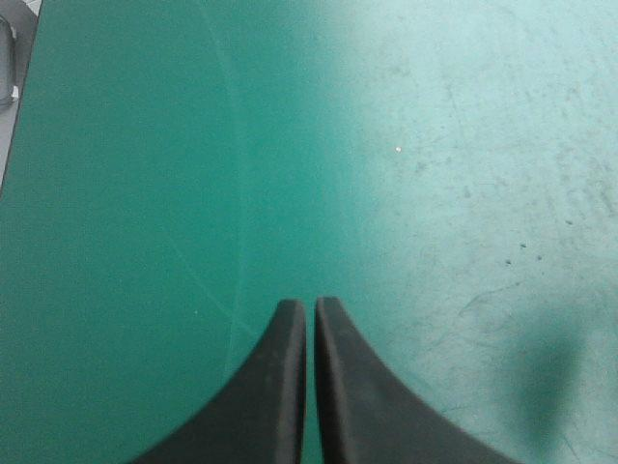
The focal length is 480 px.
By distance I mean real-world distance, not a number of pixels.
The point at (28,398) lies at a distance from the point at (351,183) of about 24.9 cm.
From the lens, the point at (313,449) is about 25.8 cm away.
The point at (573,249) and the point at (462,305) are 7.1 cm apart.
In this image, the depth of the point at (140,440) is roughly 27.9 cm.
